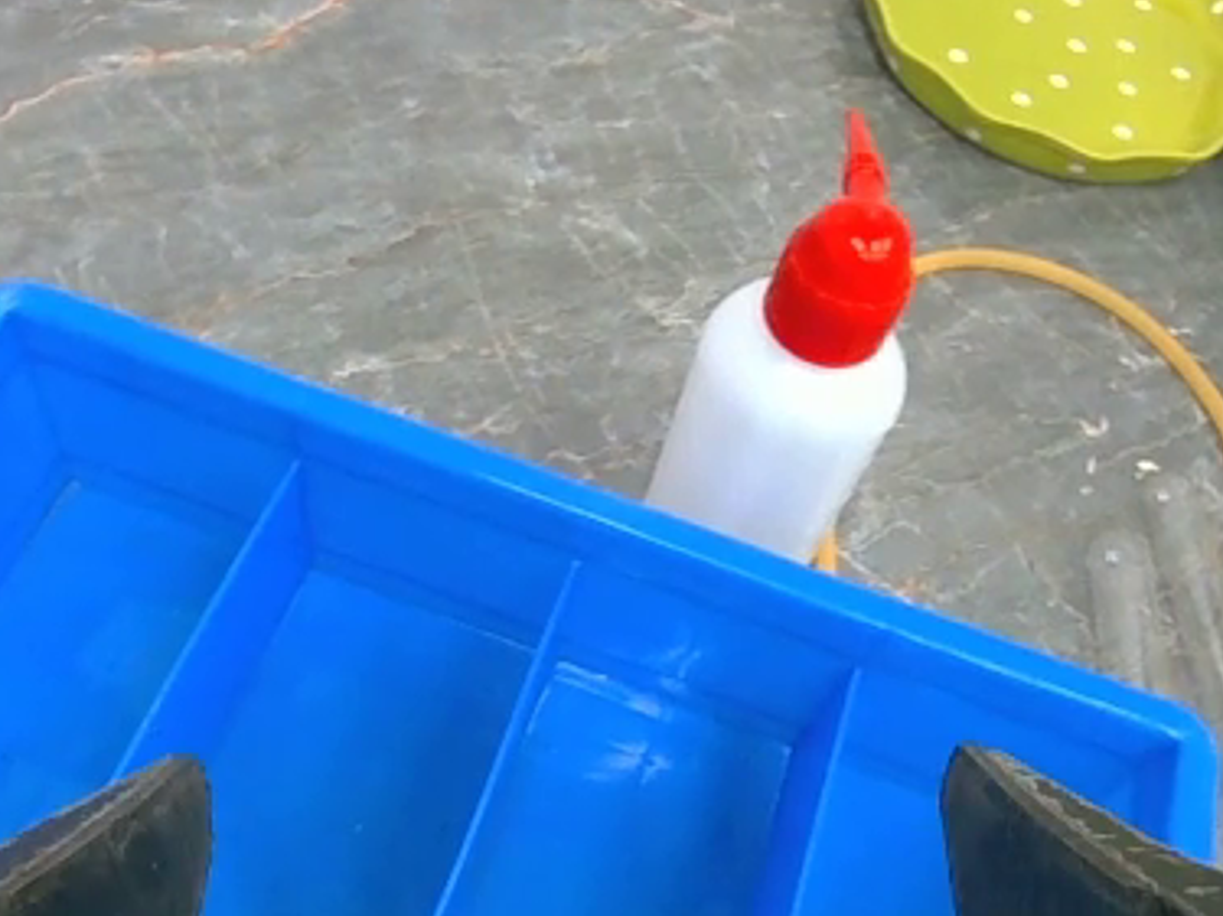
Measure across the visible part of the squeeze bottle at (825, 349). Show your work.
Actual size ≈ 5.3 cm
Opposite edges: (730, 294), (902, 395)
Size in the image = √((902 − 730)² + (395 − 294)²) = 199 px
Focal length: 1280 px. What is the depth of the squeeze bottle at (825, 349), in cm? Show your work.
Distance = focal length × actual size / size in the image = 1280 × 5.3 / 199 = 34.1 cm
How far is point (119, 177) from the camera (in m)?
0.47
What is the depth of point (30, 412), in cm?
36.1
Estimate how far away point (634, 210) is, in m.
0.50
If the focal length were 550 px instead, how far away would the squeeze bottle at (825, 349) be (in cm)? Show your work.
Distance = focal length × actual size / size in the image = 550 × 5.3 / 199 = 14.6 cm
